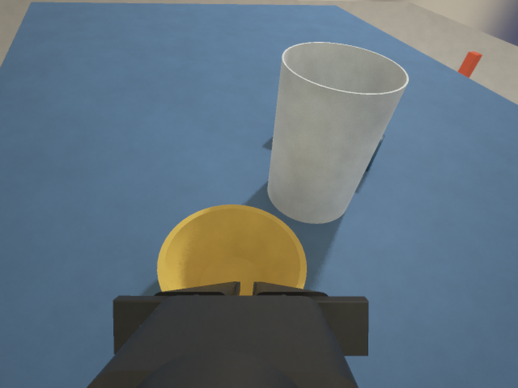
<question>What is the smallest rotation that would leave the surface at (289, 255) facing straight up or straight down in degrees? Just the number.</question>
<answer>61</answer>
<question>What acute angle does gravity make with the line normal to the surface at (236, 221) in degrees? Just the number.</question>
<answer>60</answer>
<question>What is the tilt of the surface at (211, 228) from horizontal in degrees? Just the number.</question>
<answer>59</answer>
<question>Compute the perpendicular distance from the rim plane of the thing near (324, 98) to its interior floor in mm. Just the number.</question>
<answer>137</answer>
